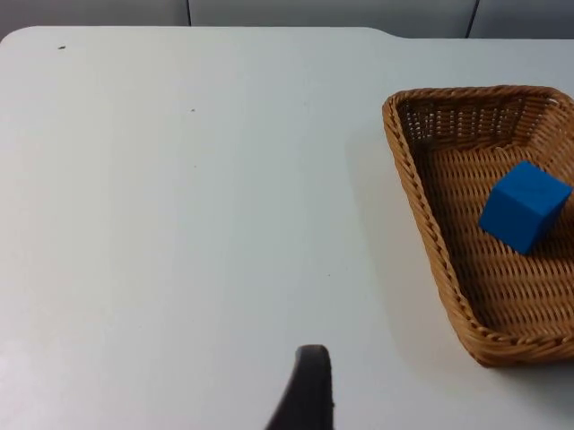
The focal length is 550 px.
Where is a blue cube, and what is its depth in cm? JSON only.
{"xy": [525, 206], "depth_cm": 46.5}
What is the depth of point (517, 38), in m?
0.83
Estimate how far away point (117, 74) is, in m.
0.68
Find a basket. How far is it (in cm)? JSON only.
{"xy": [421, 192], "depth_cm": 47.3}
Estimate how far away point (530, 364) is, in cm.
43.9
